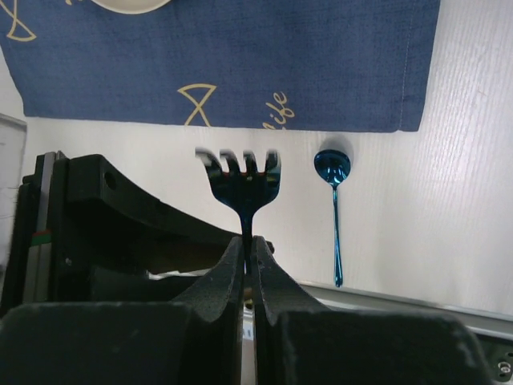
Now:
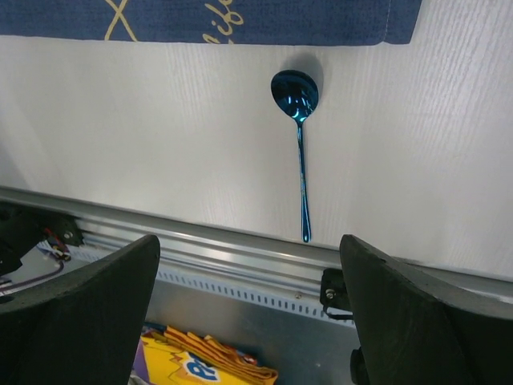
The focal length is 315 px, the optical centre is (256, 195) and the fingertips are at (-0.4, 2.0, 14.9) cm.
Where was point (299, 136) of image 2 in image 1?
[334, 198]
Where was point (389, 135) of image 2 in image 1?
[406, 196]
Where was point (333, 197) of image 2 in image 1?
[361, 246]
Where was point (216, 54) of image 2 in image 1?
[272, 137]
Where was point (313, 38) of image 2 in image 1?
[346, 127]
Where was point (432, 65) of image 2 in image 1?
[435, 146]
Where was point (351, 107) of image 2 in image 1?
[375, 176]
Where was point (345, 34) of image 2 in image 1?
[371, 125]
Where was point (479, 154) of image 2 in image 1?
[479, 211]
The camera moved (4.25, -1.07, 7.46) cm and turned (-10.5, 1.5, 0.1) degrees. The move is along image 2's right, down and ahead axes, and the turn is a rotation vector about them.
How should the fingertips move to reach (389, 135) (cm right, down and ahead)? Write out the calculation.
Match in image 1: (406, 196)
Lens distortion: small
Without the rotation = (406, 196) rotated by (10.5, -1.5, -0.1) degrees = (398, 138)
Parallax in x = 398 − 389 = 9 px, too small to triangulate
Depth by eye ≈ 27.0 cm
Right of the camera = (x − centre x) × depth / focal length = (389 − 256) × 27.0 / 315 = 11.4 cm
Down from the camera = (y − centre y) × depth / focal length = (135 − 195) × 27.0 / 315 = -5.1 cm
Offset = (right, down, depth) − fingertips = (11.4, -5.1, 27.0) − (-0.4, 2.0, 14.9) = (11.8, -7.1, 12.1) cm
Between the fingers? no
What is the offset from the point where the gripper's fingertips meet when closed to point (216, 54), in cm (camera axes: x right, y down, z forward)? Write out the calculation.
Match in image 1: (272, 137)
Lens distortion: small
Without the rotation = (272, 137) rotated by (10.5, -1.5, -0.1) degrees = (264, 75)
Parallax in x = 264 − 216 = 48 px
Pixels from centre = 264 − 256 = 8 px
Depth = (focal length × move right − pixels from centre × move ahead) / parallax = (315 × 4.25 − 8 × 7.46) / 48 = (1338.75 − 59.68) / 48 = 1279.07 / 48 = 26.6 cm
Right of the camera = (x − centre x) × depth / focal length = (216 − 256) × 26.6 / 315 = -3.4 cm
Down from the camera = (y − centre y) × depth / focal length = (54 − 195) × 26.6 / 315 = -11.9 cm
Offset = (right, down, depth) − fingertips = (-3.4, -11.9, 26.6) − (-0.4, 2.0, 14.9) = (-3.0, -13.9, 11.7) cm
Between the fingers? no
